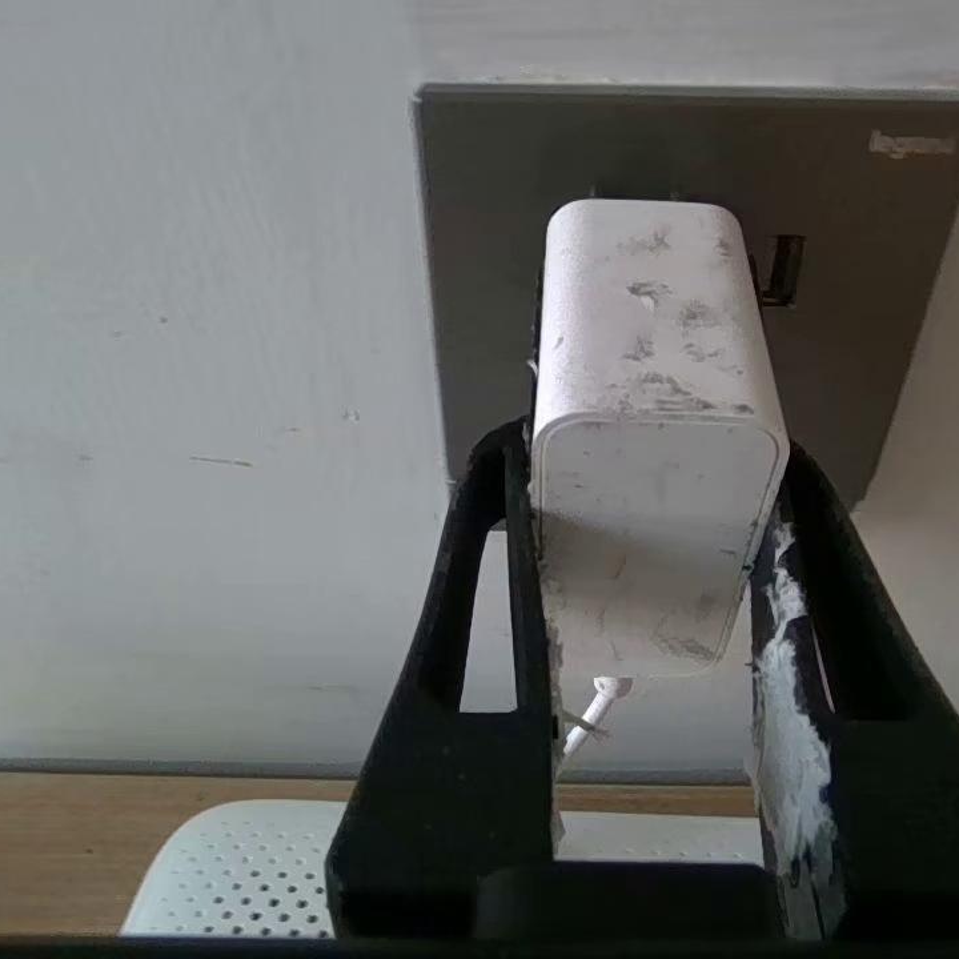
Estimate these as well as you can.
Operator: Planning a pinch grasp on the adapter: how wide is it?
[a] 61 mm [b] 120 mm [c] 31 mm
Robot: c
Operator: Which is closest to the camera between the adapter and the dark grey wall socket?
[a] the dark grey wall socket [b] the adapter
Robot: b
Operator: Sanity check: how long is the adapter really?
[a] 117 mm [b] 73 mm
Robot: b
